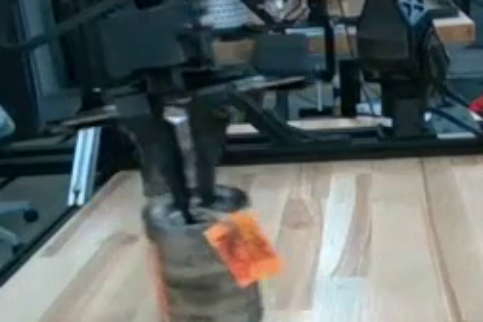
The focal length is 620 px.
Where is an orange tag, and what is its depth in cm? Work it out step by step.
Pixel: (238, 240)
Opposite edges: (226, 219), (260, 279)
Size in pixels = √((260 - 226)² + (279 - 219)²) = 69 px
True size ≈ 4.6 cm
Distance = focal length × true size / size in pixels = 620 × 4.6 / 69 = 41.3 cm
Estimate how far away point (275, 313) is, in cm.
46.0
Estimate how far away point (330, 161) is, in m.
0.738
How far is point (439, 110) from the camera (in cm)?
74.3
